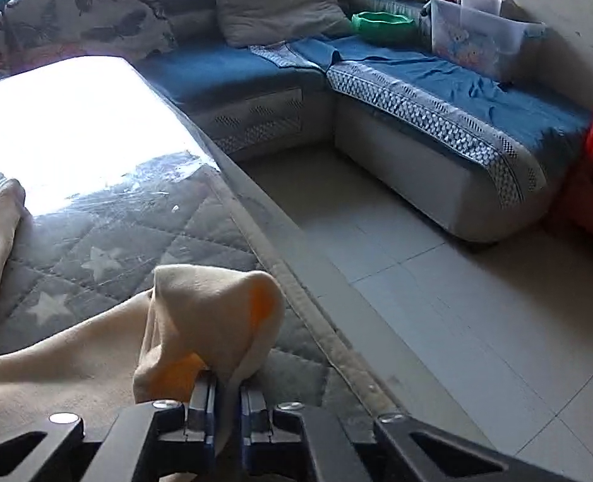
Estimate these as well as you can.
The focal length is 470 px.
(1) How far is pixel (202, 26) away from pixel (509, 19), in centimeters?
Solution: 127.4 cm
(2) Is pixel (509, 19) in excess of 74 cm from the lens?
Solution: Yes
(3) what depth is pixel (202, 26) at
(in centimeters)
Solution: 187.2 cm
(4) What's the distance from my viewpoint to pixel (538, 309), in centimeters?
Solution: 122.0 cm
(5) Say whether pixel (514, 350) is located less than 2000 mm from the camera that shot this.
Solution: Yes
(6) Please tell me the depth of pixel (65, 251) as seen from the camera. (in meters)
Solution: 0.232 m
